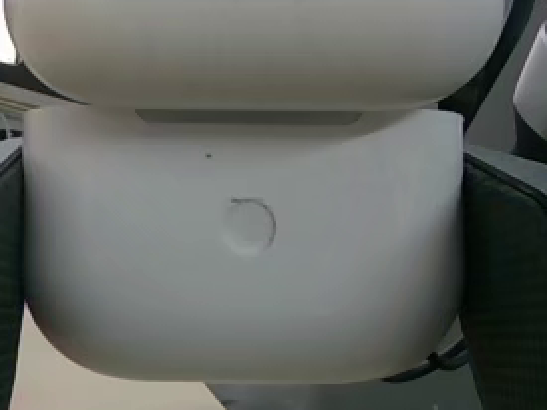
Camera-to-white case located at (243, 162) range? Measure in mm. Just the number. 87
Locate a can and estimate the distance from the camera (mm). Not found.
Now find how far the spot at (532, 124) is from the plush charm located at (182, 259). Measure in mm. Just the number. No plush charm visible.
